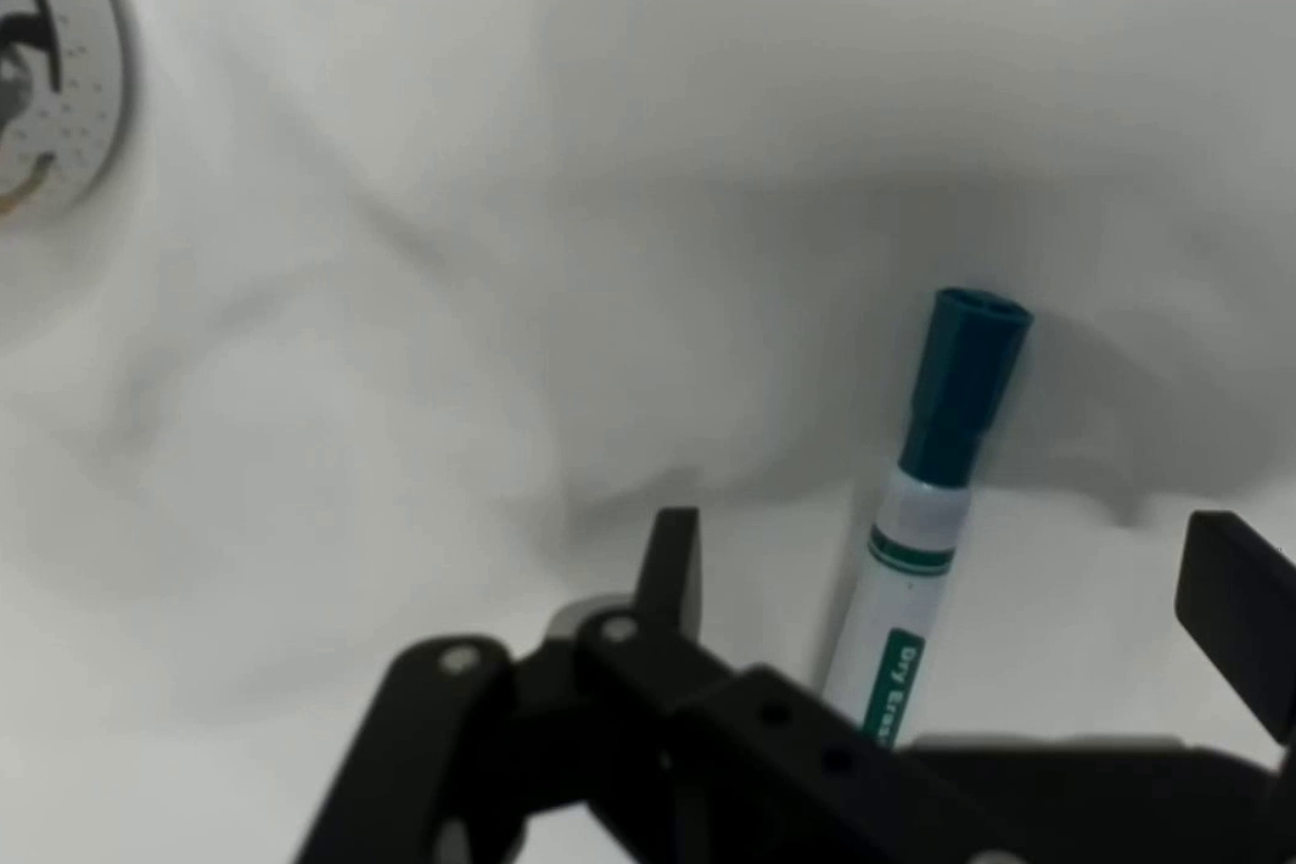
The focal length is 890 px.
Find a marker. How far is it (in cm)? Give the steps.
Position in the image: (914, 534)
Edge pixels: (880, 501), (962, 527)
Apparent size = √((962 − 880)² + (527 − 501)²) = 86 px
True size ≈ 1.7 cm
Distance = focal length × true size ÷ apparent size = 890 × 1.7 ÷ 86 = 17.6 cm
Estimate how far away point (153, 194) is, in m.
0.17
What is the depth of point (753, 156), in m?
0.16
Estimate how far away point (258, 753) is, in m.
0.23
